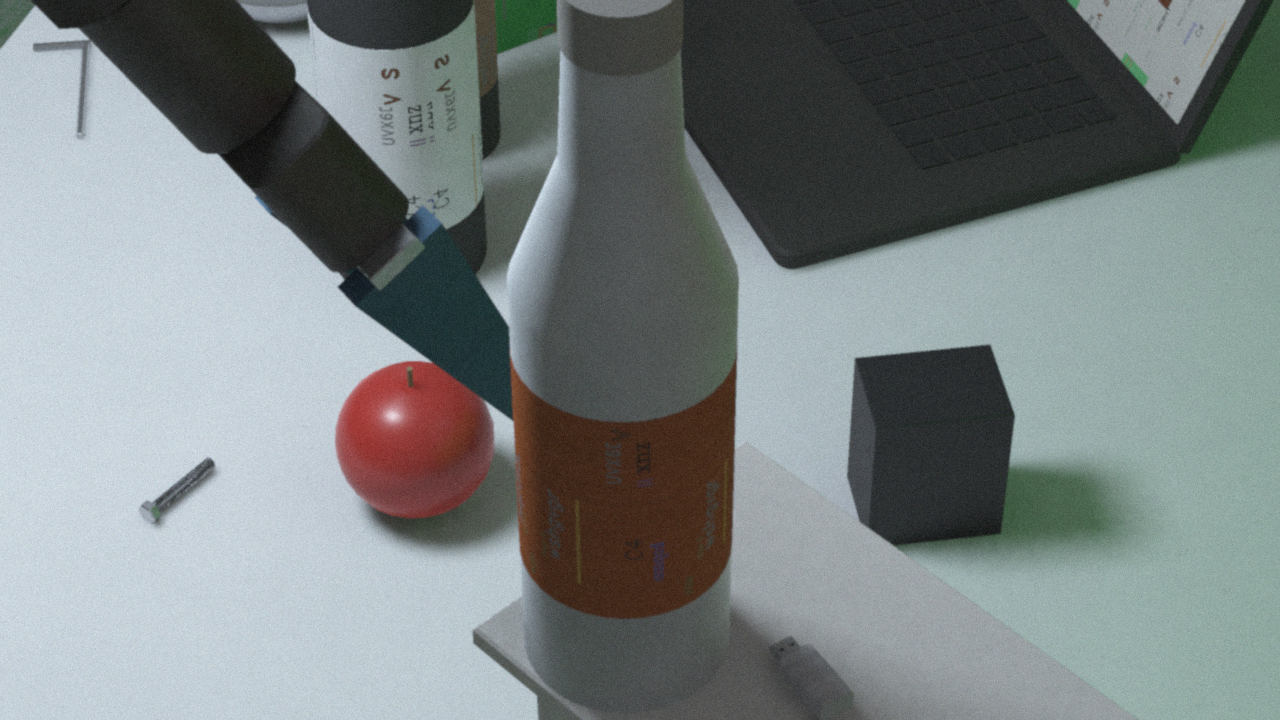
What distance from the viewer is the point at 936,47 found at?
4.867 ft

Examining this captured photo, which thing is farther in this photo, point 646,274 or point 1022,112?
point 1022,112

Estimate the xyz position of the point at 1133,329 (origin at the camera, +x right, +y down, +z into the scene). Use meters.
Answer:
(0.236, -0.015, 1.339)

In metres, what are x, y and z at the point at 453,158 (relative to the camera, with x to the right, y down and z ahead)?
(-0.087, -0.094, 1.310)

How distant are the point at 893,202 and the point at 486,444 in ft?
0.915

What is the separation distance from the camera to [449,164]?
1.310 meters

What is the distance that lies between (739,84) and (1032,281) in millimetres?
200

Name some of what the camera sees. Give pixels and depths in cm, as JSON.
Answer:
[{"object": "bottle", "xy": [624, 379], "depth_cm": 70.7}, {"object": "bolt", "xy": [174, 491], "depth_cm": 125.2}]

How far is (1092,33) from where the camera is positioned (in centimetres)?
148.3

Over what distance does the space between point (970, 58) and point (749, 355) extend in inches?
9.85

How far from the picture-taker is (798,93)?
1.456 metres

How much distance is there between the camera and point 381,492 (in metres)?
1.215

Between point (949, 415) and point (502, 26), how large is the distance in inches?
16.41

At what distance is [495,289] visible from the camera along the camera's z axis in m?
1.362

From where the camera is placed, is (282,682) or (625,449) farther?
(282,682)

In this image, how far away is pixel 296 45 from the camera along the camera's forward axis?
1.509 m

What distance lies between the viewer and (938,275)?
4.489 ft
